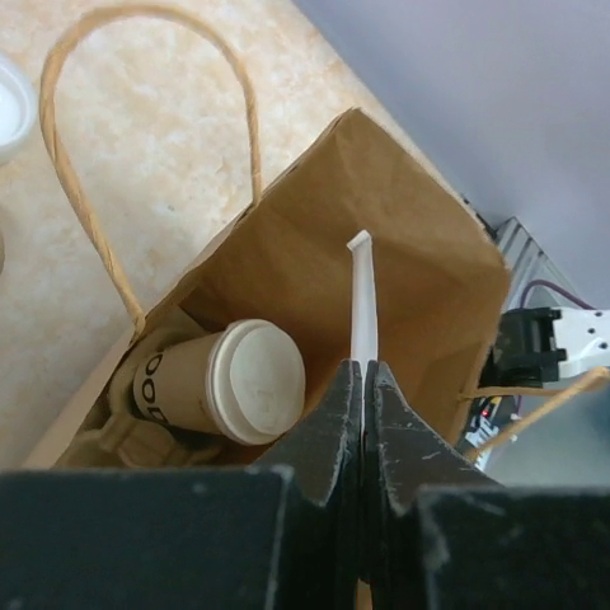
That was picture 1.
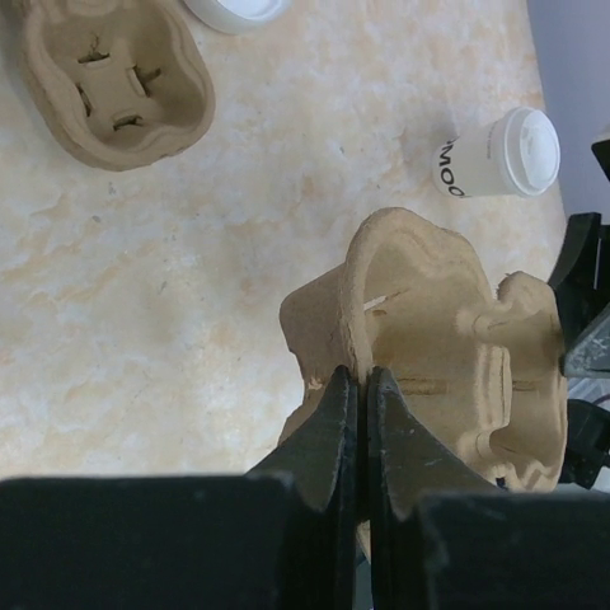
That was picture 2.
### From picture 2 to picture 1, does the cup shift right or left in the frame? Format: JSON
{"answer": "left"}

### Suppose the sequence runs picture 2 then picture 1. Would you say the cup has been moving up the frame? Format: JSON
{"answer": "no"}

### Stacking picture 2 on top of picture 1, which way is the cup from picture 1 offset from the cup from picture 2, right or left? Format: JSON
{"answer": "left"}

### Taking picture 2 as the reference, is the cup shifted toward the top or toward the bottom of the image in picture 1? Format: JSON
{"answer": "toward the bottom"}

